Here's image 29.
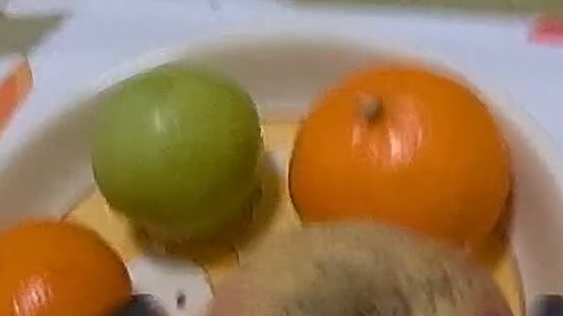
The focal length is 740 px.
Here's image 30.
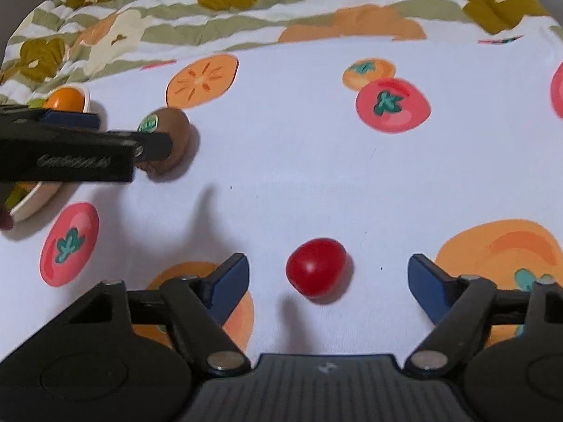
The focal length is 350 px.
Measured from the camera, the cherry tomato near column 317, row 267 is 181 millimeters away.
